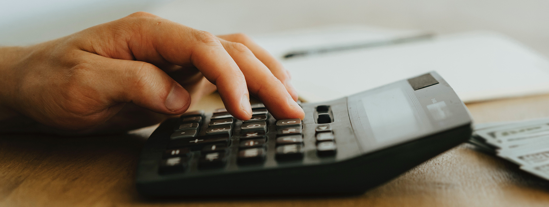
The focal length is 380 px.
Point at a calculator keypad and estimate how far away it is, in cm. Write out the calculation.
Pixel: (241, 144)
Endpoints: (167, 145), (334, 135)
Apparent span = √((334 − 167)² + (145 − 135)²) = 167 px
Real span ≈ 9.0 cm
Distance from the camera = focal length × real span ÷ apparent span = 380 × 9.0 ÷ 167 = 20.5 cm
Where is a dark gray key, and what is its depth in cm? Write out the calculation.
Pixel: (199, 140)
Endpoints: (168, 144), (228, 137)
Apparent span = √((228 − 168)² + (144 − 137)²) = 60 px
Real span ≈ 3.4 cm
Distance from the camera = focal length × real span ÷ apparent span = 380 × 3.4 ÷ 60 = 21.5 cm
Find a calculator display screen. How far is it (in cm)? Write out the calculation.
Pixel: (390, 115)
Endpoints: (370, 94), (408, 135)
Apparent span = √((408 − 370)² + (135 − 94)²) = 56 px
Real span ≈ 3.0 cm
Distance from the camera = focal length × real span ÷ apparent span = 380 × 3.0 ÷ 56 = 20.4 cm
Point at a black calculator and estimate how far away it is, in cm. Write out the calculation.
Pixel: (306, 143)
Endpoints: (138, 170), (470, 119)
Apparent span = √((470 − 138)² + (170 − 119)²) = 336 px
Real span ≈ 16.5 cm
Distance from the camera = focal length × real span ÷ apparent span = 380 × 16.5 ÷ 336 = 18.7 cm
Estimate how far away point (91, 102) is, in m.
0.233
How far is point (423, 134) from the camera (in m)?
0.174
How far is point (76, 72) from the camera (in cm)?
23.1
